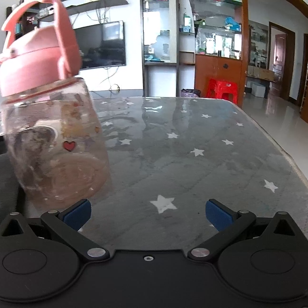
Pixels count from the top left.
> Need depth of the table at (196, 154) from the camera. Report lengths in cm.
29.1 cm, roughly.
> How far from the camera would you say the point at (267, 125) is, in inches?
91.7 in or so.
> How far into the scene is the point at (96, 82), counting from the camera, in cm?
Around 233.4 cm.
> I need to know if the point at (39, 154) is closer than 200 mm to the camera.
yep
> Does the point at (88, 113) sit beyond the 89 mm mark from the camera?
yep
